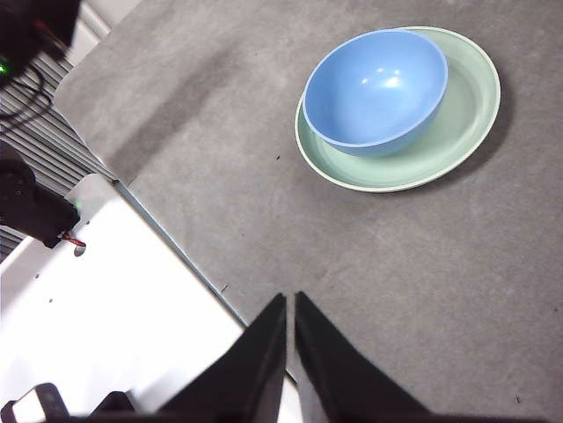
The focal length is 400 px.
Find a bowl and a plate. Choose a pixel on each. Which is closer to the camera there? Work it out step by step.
Bowl: pixel (374, 94), depth ≈ 42.4 cm
Plate: pixel (464, 121), depth ≈ 38.0 cm
Comparison: 38.0 < 42.4
Closer: plate
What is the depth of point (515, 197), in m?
0.336
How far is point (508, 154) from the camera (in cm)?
35.4
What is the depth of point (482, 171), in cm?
35.7
